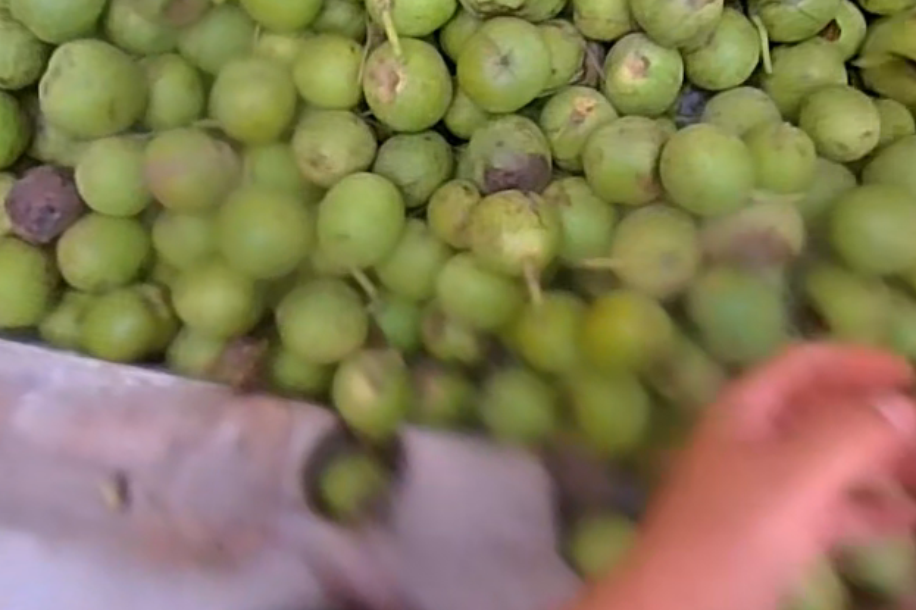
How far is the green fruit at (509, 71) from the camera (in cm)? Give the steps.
Endpoints: (503, 17), (503, 114)
Actual span ≈ 5.0 cm
Apparent span = 114 − 17 = 97 px
Focal length ≈ 850 px
Distance = focal length × actual span / apparent span = 850 × 5.0 / 97 = 43.8 cm
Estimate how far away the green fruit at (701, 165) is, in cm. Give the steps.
Endpoints: (658, 170), (755, 170)
Actual span ≈ 4.6 cm
Apparent span = 755 − 658 = 97 px
Distance = focal length × actual span / apparent span = 850 × 4.6 / 97 = 40.3 cm
